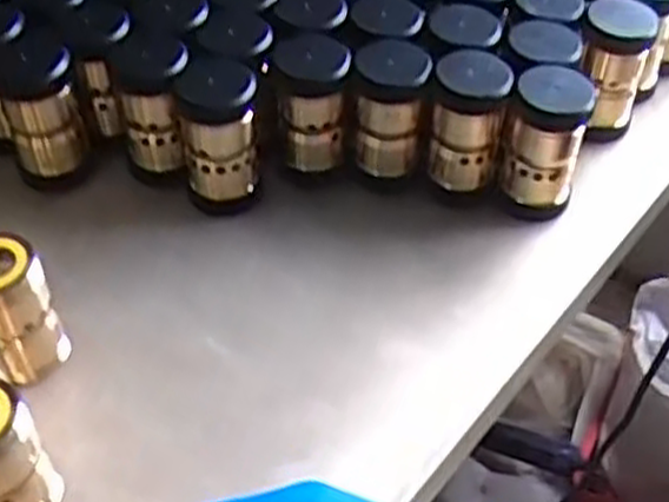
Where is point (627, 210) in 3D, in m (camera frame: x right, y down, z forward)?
(0.214, -0.030, 0.671)

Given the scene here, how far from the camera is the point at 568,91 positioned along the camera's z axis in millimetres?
490

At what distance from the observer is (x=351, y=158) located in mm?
557

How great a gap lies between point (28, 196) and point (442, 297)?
261 millimetres

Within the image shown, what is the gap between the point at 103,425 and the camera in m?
0.461

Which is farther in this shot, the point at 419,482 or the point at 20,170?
the point at 20,170

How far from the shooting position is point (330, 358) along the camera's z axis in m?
0.489

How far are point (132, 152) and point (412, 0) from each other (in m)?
0.192

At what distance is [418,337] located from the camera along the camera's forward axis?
49.2cm

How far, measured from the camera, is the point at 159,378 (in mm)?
486

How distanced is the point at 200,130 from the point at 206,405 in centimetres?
14.8

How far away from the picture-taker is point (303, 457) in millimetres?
445

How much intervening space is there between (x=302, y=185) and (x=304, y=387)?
5.66 inches

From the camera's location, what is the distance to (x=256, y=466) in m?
0.447

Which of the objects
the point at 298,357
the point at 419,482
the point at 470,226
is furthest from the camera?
the point at 470,226

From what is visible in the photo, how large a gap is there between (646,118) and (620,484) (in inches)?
23.32

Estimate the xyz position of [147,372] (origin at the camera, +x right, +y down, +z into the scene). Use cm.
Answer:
(-9.7, 6.4, 48.8)

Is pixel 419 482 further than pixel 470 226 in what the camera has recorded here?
No

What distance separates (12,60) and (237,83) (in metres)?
0.125

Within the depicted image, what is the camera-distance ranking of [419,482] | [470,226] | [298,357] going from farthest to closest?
1. [470,226]
2. [298,357]
3. [419,482]

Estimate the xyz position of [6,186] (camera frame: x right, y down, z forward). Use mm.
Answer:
(-201, -39, 580)

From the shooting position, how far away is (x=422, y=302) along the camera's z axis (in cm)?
50.6
